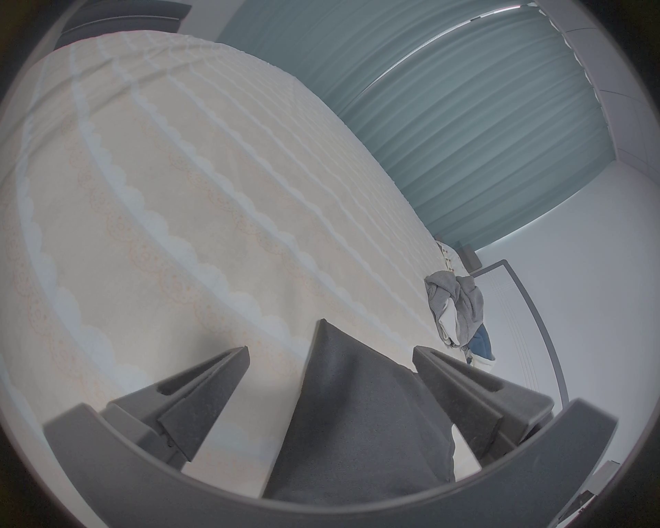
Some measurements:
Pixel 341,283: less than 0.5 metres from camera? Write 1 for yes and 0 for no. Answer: 1
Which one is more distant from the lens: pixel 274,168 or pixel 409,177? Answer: Pixel 409,177.
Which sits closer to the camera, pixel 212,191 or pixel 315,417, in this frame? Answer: Pixel 315,417.
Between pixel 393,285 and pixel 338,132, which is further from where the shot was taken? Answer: Pixel 338,132.
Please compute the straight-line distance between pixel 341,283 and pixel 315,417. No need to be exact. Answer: 0.13 metres.
